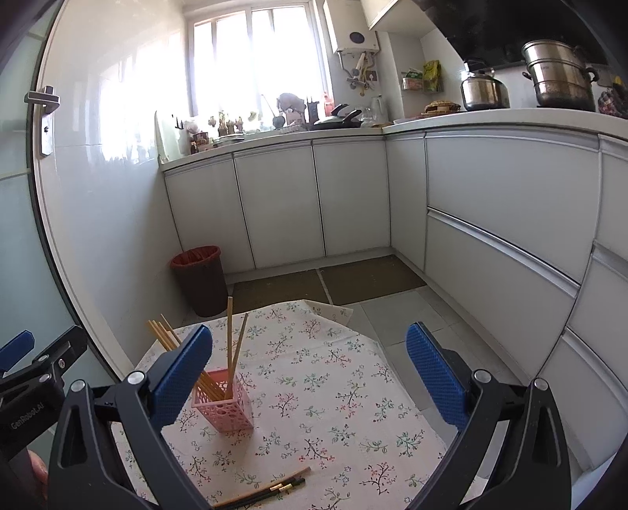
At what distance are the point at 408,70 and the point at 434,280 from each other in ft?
4.586

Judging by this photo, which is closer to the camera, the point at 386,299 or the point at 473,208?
the point at 473,208

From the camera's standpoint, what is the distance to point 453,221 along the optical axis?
0.772 metres

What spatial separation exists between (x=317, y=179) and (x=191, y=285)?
2.687ft

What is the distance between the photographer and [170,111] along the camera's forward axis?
110.7 centimetres

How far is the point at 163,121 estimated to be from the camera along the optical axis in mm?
1004

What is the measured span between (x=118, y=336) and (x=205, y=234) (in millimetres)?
766

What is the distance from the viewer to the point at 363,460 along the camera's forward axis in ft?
0.870

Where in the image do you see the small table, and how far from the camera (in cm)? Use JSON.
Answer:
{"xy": [353, 392], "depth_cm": 39.4}

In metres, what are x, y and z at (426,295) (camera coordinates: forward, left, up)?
(1.047, -0.551, -0.172)

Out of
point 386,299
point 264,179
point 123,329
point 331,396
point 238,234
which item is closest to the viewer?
point 331,396

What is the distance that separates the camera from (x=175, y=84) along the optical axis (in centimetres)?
114.8

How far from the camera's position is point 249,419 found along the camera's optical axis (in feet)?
1.116

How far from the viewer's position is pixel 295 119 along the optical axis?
1485mm

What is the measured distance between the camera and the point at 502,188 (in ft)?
1.620

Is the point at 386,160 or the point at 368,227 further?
the point at 368,227

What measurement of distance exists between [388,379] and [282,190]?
1.030 meters

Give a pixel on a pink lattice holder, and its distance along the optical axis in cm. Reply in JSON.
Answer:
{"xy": [224, 404], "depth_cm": 30.3}

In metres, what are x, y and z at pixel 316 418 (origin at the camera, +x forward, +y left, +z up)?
(0.353, -0.012, -0.274)
